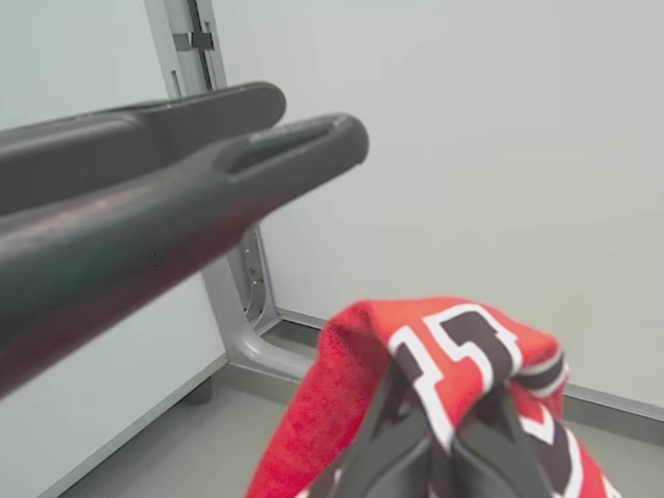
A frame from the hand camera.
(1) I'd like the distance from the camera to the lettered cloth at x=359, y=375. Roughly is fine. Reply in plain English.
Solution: The depth is 4 inches.
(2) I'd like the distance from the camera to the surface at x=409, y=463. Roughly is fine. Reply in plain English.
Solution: The depth is 3 inches.
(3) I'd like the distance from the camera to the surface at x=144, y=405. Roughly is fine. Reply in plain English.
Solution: The depth is 31 inches.
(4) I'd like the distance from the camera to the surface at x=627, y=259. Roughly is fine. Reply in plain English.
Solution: The depth is 24 inches.
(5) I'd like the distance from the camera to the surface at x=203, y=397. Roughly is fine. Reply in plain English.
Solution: The depth is 36 inches.
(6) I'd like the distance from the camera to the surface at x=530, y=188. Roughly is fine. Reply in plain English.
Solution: The depth is 26 inches.
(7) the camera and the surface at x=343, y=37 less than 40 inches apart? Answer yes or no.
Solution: Yes
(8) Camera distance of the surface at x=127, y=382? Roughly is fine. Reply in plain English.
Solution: 30 inches, roughly.
